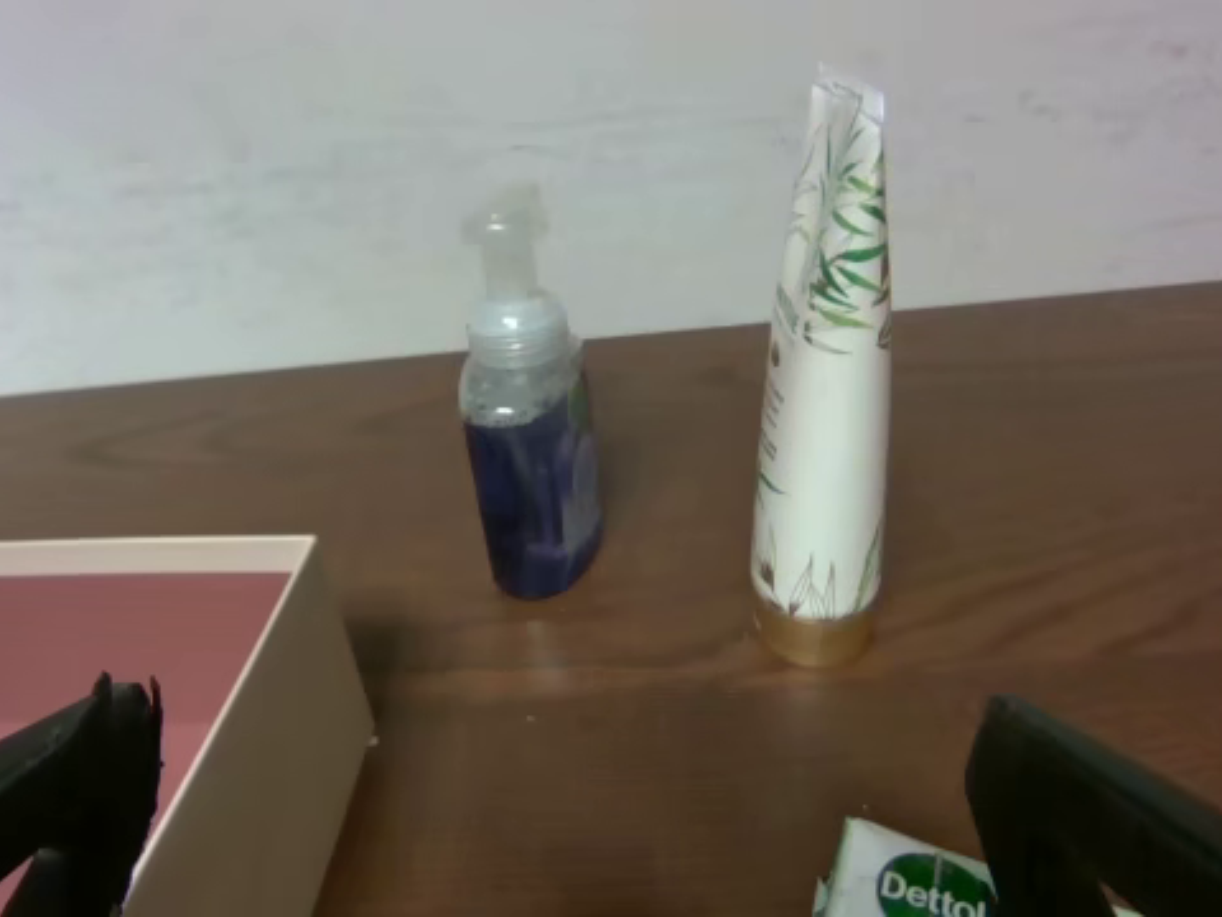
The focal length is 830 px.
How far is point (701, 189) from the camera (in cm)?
54.2
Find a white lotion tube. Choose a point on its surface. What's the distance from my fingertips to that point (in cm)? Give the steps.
Where the fingertips would meet: pixel (558, 758), depth ≈ 9.5 cm
White lotion tube: pixel (826, 411), depth ≈ 26.6 cm
Forward = object depth - fingertip depth = 26.6 - 9.5 = 17.1 cm
Right of the fingertips ≈ 8.6 cm
Down from the fingertips ≈ -4.9 cm
Total distance = √(forward² + right² + down²) = √(17.1² + 8.6² + (-4.9)²) = 19.8 cm
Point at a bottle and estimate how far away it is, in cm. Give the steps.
Position in the image: (525, 396)
Edges: (462, 403), (583, 384)
Size in the image = √((583 - 462)² + (403 - 384)²) = 122 px
Real size ≈ 5.1 cm
Distance = focal length × real size / size in the image = 830 × 5.1 / 122 = 34.7 cm
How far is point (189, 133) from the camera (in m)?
0.521
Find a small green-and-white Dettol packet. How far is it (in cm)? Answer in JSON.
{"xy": [899, 877], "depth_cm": 21.6}
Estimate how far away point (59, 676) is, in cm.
30.2
